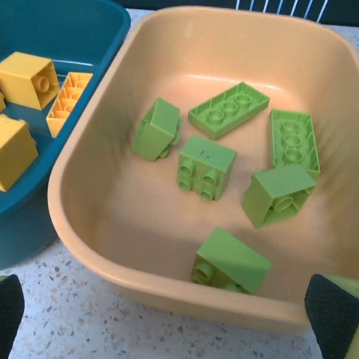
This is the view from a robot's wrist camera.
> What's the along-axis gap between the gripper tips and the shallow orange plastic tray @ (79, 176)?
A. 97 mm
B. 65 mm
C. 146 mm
B
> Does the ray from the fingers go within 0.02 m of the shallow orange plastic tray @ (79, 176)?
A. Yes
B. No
B
